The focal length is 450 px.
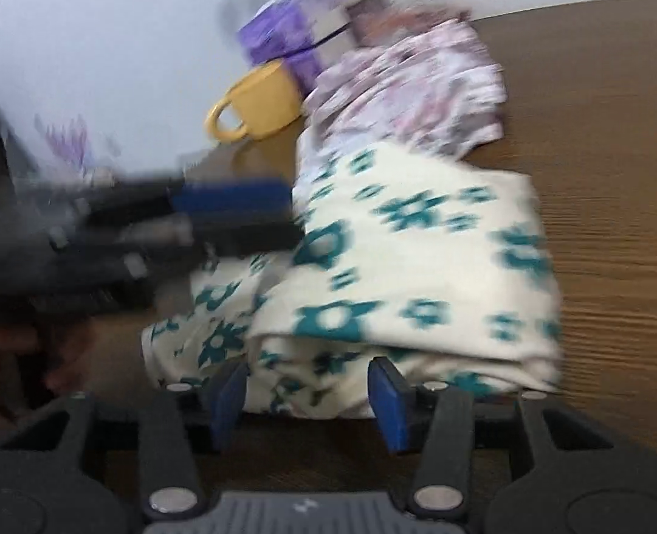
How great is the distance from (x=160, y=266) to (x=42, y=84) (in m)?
1.96

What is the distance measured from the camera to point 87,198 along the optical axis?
0.23 metres

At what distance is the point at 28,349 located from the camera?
193mm

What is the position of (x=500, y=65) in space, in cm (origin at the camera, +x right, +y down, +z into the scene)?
(19.7, -22.6, 45.4)

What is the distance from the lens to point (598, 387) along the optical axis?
166 millimetres

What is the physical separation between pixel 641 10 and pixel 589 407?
0.56 meters

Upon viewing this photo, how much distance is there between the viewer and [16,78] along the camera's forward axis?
5.380 ft

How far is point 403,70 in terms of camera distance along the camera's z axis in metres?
0.41

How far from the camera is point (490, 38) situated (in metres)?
0.54

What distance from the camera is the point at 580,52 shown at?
1.314 feet

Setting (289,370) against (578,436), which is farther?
(289,370)

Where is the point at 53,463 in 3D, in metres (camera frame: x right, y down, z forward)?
(-0.043, 0.031, 0.058)

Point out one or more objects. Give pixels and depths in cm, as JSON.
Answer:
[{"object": "yellow mug", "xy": [258, 102], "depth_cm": 58.1}, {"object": "purple box", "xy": [284, 29], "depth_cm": 58.2}]

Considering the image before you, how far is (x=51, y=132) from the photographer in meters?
1.80

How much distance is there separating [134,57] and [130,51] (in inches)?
0.90

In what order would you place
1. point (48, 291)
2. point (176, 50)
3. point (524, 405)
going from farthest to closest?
point (176, 50), point (48, 291), point (524, 405)

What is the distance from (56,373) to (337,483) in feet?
0.52

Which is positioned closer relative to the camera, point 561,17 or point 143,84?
point 561,17
